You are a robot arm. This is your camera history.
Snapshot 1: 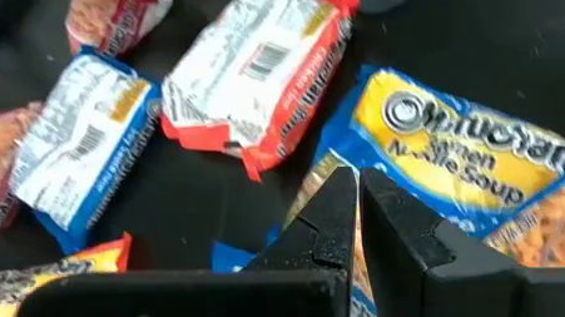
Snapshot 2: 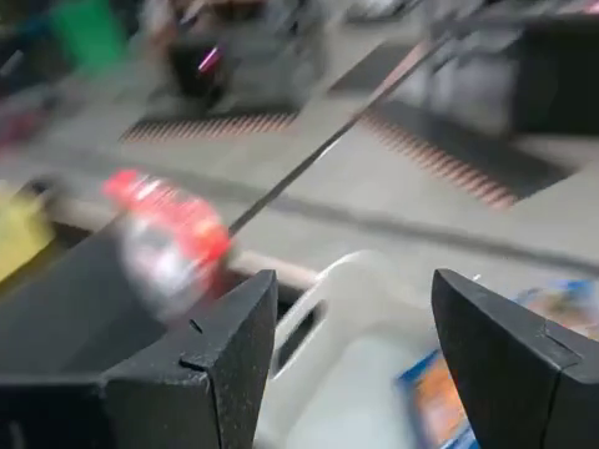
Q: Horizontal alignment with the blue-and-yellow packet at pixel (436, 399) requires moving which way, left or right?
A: Aligning the TCP with the blue-and-yellow packet at pixel (436, 399) requires a shift to the right.
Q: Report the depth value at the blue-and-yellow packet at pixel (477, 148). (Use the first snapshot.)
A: As far as I can tell, the blue-and-yellow packet at pixel (477, 148) is 189 mm from the camera.
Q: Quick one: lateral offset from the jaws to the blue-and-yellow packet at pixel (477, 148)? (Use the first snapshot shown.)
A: With respect to the gripper tips, the lateral displacement of the blue-and-yellow packet at pixel (477, 148) is 60 mm to the right.
